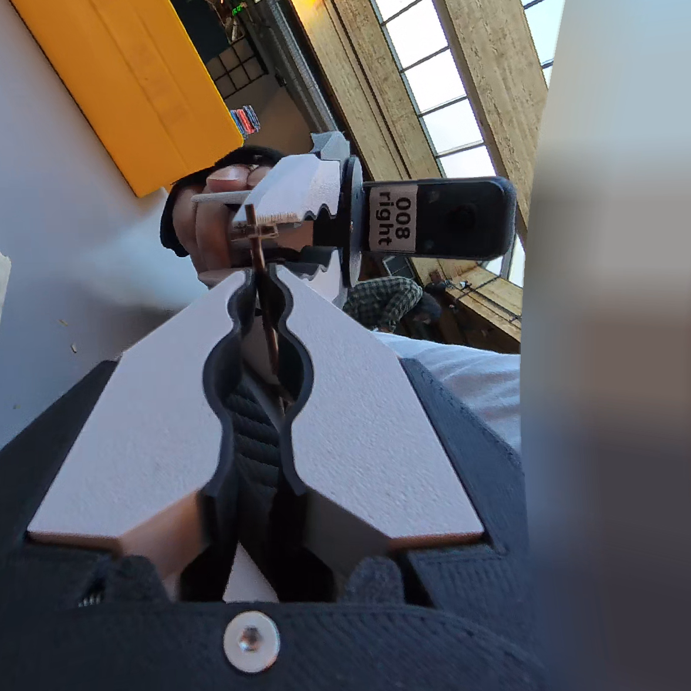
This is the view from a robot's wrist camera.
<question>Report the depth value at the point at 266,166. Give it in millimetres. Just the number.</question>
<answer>217</answer>
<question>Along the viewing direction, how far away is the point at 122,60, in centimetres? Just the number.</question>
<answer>31.9</answer>
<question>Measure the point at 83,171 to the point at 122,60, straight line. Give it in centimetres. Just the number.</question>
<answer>11.1</answer>
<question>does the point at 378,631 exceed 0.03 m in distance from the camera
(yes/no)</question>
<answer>Yes.</answer>
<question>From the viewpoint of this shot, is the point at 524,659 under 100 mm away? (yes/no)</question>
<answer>Yes.</answer>
